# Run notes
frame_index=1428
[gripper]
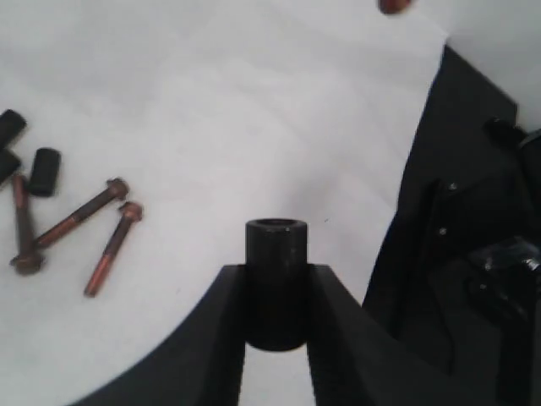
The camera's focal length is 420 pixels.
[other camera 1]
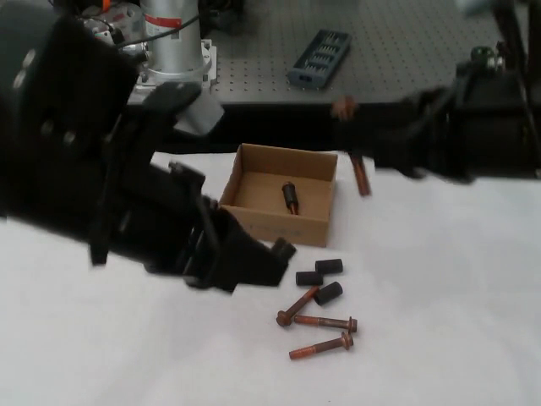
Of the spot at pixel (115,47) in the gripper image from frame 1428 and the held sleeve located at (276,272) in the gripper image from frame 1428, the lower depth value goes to the held sleeve located at (276,272) in the gripper image from frame 1428.
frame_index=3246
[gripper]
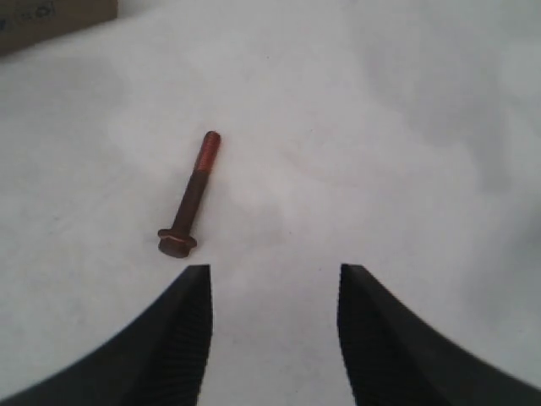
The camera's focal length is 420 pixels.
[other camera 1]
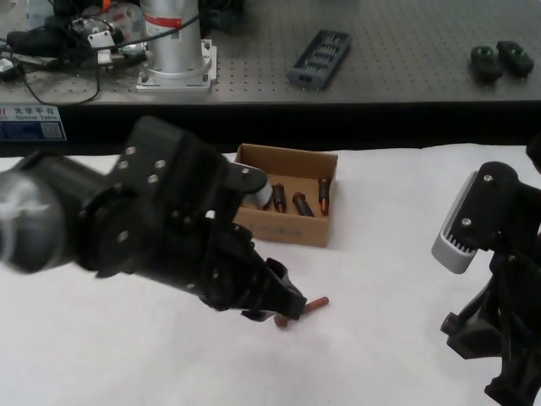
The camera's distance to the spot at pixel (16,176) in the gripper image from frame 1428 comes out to 30 cm.
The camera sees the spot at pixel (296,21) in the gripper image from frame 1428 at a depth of 52 cm.
